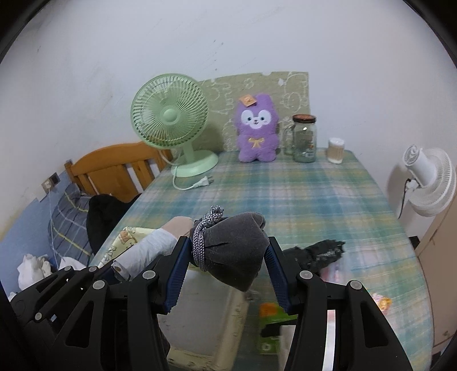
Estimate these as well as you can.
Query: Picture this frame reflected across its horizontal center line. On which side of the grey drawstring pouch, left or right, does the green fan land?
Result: left
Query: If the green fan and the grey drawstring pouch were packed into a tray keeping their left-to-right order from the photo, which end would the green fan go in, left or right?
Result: left
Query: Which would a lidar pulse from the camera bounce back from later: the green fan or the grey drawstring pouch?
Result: the green fan
